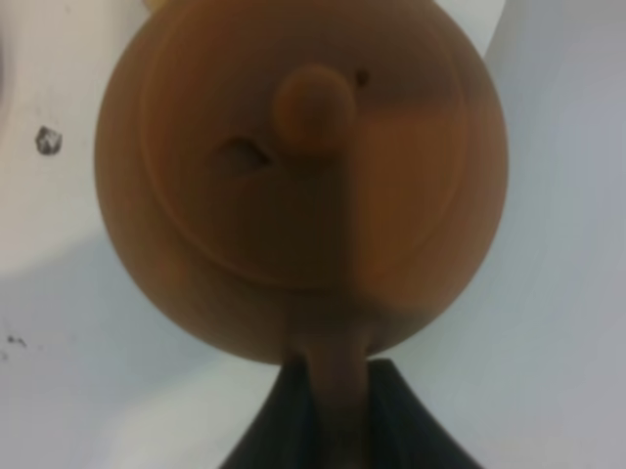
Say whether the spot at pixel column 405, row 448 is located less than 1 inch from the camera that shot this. No.
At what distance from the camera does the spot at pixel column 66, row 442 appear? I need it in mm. 242 millimeters.
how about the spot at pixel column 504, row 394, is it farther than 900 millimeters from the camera No.
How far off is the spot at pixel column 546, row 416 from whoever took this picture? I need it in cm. 39.7 centimeters.
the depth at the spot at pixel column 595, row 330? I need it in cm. 37.8 centimeters.
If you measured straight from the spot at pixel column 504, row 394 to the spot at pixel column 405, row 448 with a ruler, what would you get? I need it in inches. 12.7 inches.
